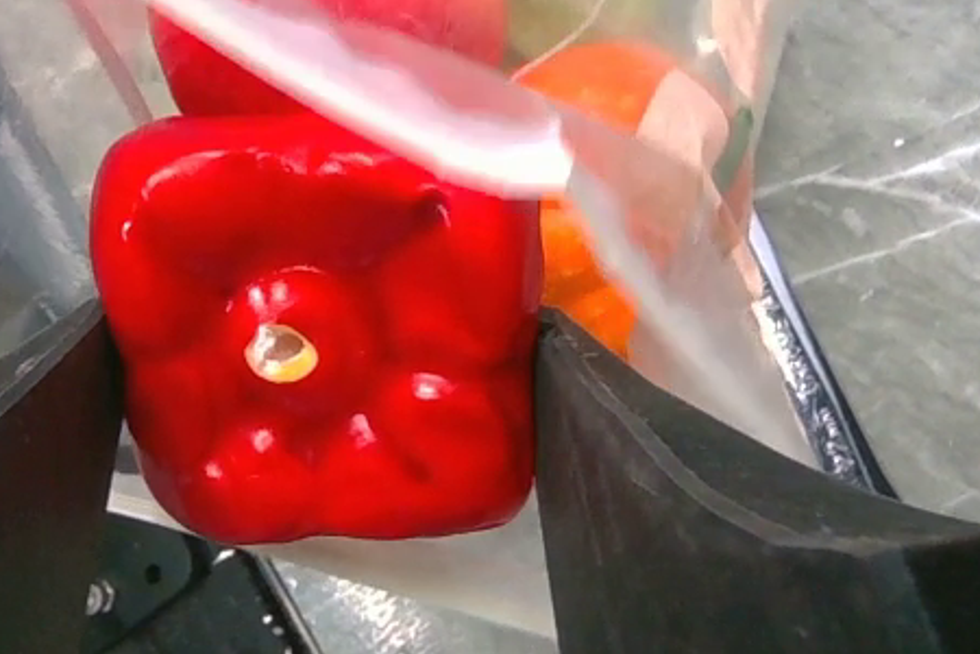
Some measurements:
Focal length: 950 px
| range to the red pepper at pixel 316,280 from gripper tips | 0.032 metres |
